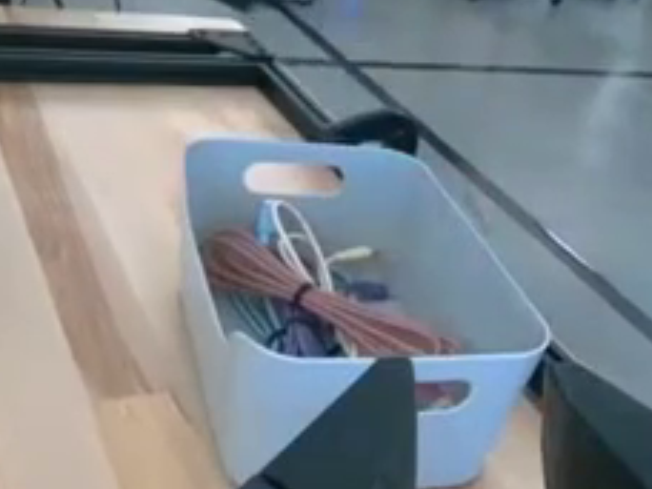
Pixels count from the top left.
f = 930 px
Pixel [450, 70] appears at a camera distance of 414.3 cm.
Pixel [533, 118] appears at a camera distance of 377.4 cm.
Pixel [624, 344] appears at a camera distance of 236.8 cm.
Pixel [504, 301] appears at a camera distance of 44.3 cm.
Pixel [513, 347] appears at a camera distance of 42.4 cm.
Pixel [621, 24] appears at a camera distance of 528.6 cm.
